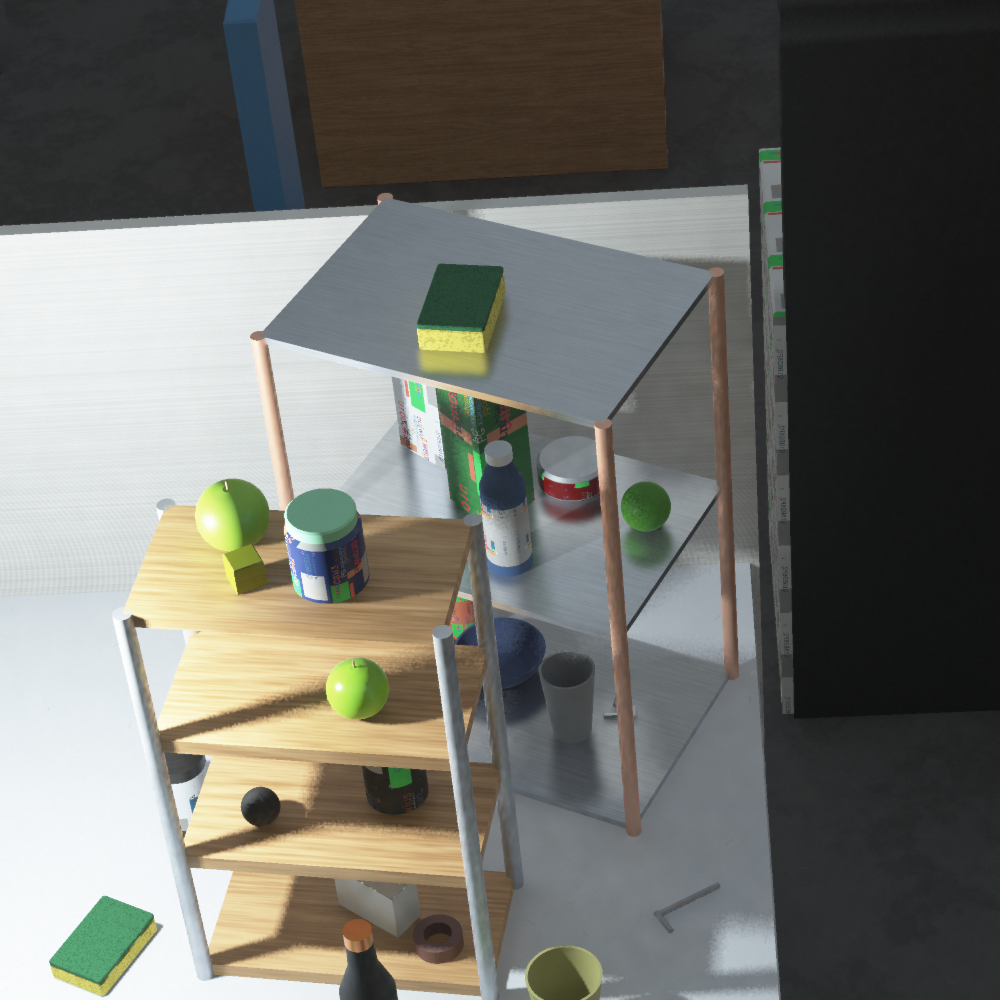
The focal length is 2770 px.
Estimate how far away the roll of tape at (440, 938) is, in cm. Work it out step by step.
True size ≈ 5.3 cm
Edge pixels: (414, 942), (462, 935)
Size in pixels = √((462 - 414)² + (942 - 935)²) = 49 px
Distance from the camera = focal length · true size / size in pixels = 2770 · 5.3 / 49 = 299.6 cm
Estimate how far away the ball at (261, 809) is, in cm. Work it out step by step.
True size ≈ 4.2 cm
Edge pixels: (261, 787), (261, 826)
Size in pixels = 826 - 787 = 39 px
Distance from the camera = focal length · true size / size in pixels = 2770 · 4.2 / 39 = 298.3 cm
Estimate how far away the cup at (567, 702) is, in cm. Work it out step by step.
True size ≈ 11.1 cm
Edge pixels: (567, 650), (567, 742)
Size in pixels = 742 - 650 = 92 px
Distance from the camera = focal length · true size / size in pixels = 2770 · 11.1 / 92 = 334.2 cm
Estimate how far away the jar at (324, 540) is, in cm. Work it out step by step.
True size ≈ 11.3 cm
Edge pixels: (316, 489), (335, 602)
Size in pixels = √((335 - 316)² + (602 - 489)²) = 115 px
Distance from the camera = focal length · true size / size in pixels = 2770 · 11.3 / 115 = 272.2 cm
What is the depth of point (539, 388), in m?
2.88
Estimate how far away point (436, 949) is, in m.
3.05
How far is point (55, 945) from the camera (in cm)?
315.1
